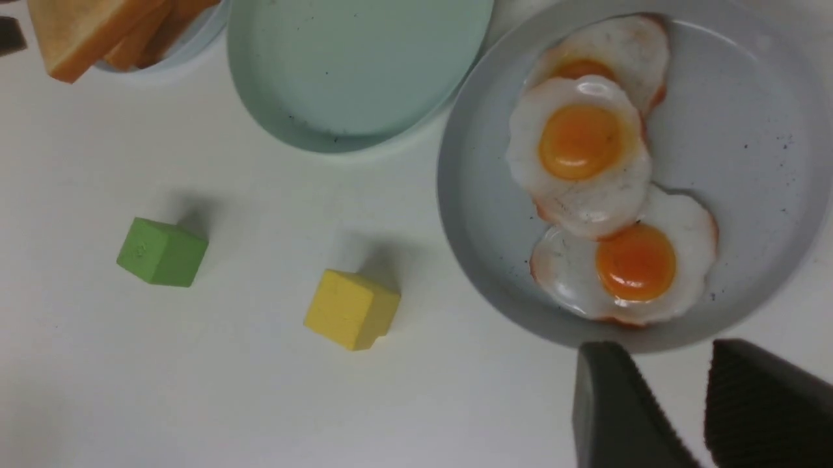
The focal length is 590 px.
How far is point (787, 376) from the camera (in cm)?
9.1
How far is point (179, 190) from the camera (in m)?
0.419
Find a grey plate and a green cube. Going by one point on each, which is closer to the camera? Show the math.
Grey plate: at (738, 125), depth ≈ 28.8 cm
Green cube: at (163, 251), depth ≈ 37.2 cm
Depths: 28.8 < 37.2
Answer: grey plate
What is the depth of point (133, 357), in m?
0.414
